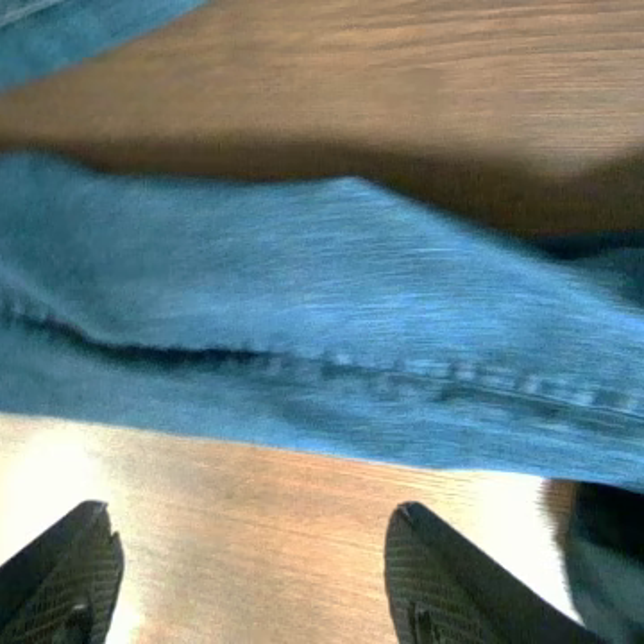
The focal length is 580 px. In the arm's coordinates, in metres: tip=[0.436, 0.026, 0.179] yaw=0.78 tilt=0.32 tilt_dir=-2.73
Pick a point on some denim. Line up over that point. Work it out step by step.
Denim: pixel (296, 315)
Going straight down, the gripper lands at: (371, 280)
Gap right in the picture ≈ -0.035 m
Gap up in the picture ≈ -0.021 m
Picture right, in the arm's axes = (cos(yaw), sin(yaw)) = (cos(0.78), sin(0.78)) = (0.711, 0.703)
Picture up, in the arm's axes = (-sin(yaw), cos(yaw)) = (-0.703, 0.711)
Move = gap right · picture right + gap up · picture up = -0.035 · (0.711, 0.703) + (-0.021) · (-0.703, 0.711) = (-0.010, -0.040) m
New position = tip + move = (0.436, 0.026) + (-0.010, -0.040) = (0.426, -0.014) m
Distance to move = √((-0.010)² + (-0.040)²) = 0.041 m
Lined up to begin with (within 0.02 m)? 0.041 ≥ 0.02, so no
